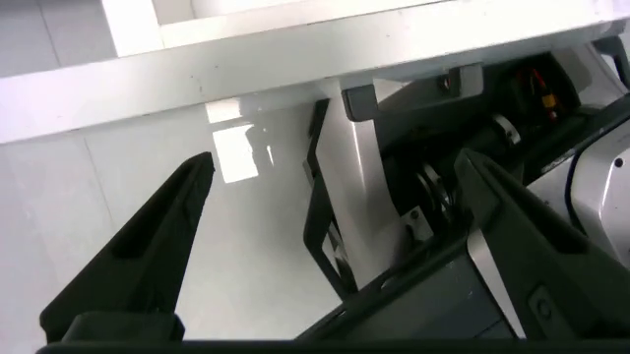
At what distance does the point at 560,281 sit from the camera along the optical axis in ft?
0.250

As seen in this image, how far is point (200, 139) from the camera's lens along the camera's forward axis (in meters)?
0.587

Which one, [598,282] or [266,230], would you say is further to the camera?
[266,230]

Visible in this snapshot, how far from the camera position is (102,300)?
0.068 m

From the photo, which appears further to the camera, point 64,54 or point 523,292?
point 64,54

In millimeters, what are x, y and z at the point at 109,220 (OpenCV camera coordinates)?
(-375, 69, 582)

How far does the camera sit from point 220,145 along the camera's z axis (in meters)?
0.564

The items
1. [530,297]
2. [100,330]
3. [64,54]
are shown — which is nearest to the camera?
[100,330]

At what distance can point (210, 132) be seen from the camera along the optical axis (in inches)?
23.30

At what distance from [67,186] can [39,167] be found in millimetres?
48

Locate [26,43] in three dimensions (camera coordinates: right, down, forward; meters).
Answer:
(-0.450, -0.217, 0.495)

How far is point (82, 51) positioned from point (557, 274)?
651 millimetres

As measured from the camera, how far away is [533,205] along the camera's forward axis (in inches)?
3.74

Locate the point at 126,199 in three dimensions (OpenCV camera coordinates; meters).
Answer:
(-0.344, 0.030, 0.583)

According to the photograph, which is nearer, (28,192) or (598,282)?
(598,282)

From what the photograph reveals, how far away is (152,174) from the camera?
1.920 ft

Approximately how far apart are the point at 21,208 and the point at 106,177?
0.135 m

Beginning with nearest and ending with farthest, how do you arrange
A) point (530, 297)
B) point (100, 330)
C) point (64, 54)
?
point (100, 330) → point (530, 297) → point (64, 54)

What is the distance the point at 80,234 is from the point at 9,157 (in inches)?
6.42

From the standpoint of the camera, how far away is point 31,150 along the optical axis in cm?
52.5

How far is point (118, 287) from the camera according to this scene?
0.071 m

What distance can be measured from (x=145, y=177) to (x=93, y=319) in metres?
0.586

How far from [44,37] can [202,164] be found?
1.916ft
